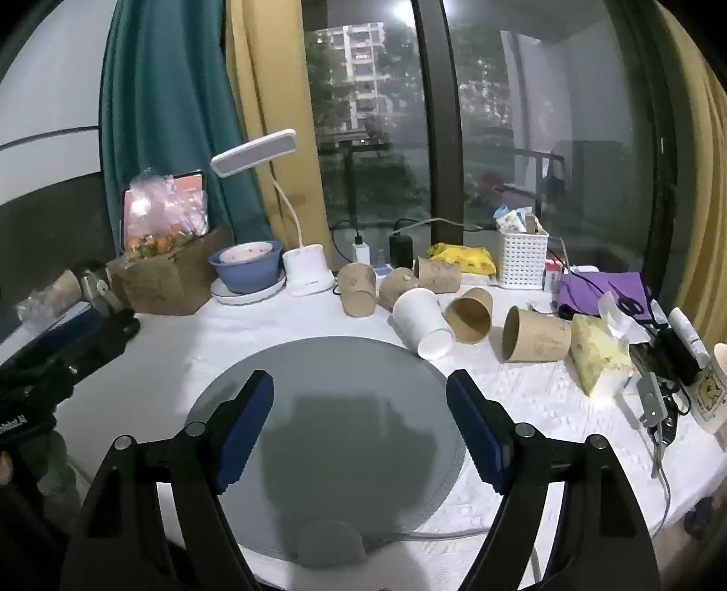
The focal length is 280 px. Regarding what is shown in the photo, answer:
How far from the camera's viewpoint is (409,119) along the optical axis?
583 mm

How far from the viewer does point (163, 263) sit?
1.476 feet

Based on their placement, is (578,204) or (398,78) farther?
(578,204)

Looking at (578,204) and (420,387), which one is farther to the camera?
(578,204)

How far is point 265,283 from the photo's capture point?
570mm

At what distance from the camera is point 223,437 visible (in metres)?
0.065

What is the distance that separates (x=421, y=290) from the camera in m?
0.390

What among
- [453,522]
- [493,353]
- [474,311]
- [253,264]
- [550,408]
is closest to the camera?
[453,522]

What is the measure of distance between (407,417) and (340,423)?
0.234ft

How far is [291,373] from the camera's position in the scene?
35.3 cm

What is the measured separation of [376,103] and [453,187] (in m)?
0.285

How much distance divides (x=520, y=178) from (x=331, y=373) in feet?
2.157

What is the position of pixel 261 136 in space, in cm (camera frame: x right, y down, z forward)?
(-20.3, -33.1, 48.2)

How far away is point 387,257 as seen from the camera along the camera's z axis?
2.004ft

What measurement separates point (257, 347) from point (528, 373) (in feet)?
1.280

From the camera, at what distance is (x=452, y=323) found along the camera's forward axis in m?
0.392

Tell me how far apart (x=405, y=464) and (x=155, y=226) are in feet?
2.225

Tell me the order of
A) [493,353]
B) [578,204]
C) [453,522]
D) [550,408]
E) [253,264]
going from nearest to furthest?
[453,522] < [550,408] < [493,353] < [253,264] < [578,204]

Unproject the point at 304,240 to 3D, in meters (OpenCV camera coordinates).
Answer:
(-0.122, -0.128, 0.606)

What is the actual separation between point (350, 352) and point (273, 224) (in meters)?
0.371

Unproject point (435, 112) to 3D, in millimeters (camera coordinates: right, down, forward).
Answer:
(168, -413, 508)

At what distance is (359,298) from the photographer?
1.515 ft

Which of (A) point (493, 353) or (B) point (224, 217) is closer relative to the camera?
(A) point (493, 353)
